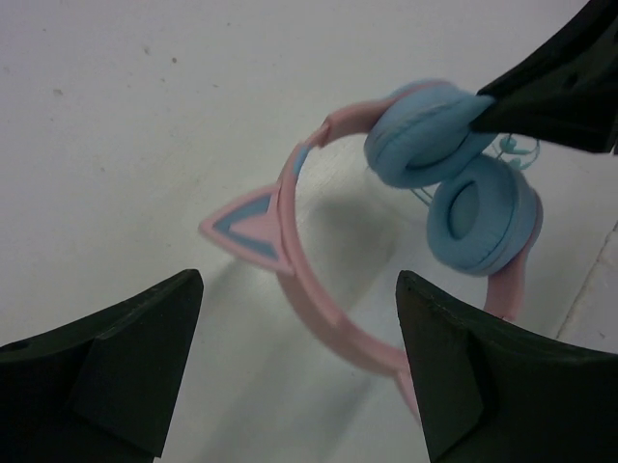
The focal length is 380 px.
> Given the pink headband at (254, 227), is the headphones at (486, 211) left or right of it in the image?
right
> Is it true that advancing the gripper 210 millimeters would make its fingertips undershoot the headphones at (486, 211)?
No
